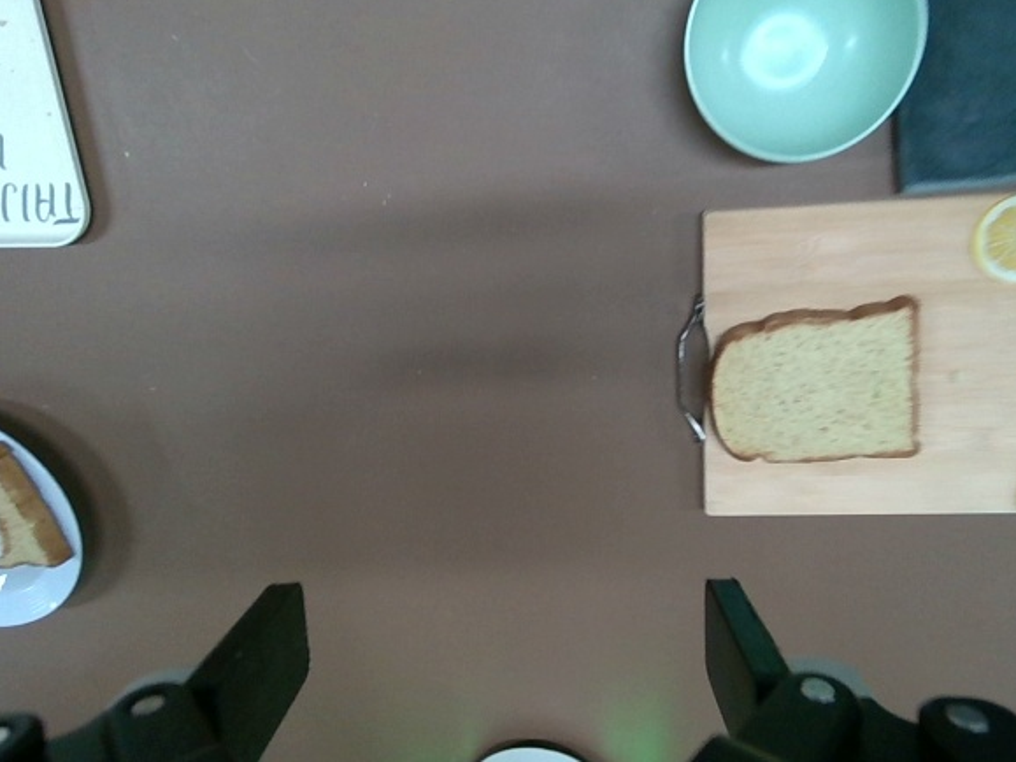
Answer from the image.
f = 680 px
Operator: Determine whether the slice at 811,385 is narrower than 0.3 m.
[A] No [B] Yes
Robot: [B] Yes
Operator: Depth reading at the plate at 23,594?
[A] 0.40 m [B] 0.61 m
Robot: [B] 0.61 m
Operator: distance from camera to the slice at 811,385?
[A] 0.11 m [B] 0.48 m [C] 0.97 m [D] 0.23 m
Robot: [B] 0.48 m
Operator: Estimate the distance that separates the plate at 23,594 and the slice at 811,385.
[A] 0.10 m [B] 0.20 m [C] 0.70 m [D] 0.37 m
Robot: [C] 0.70 m
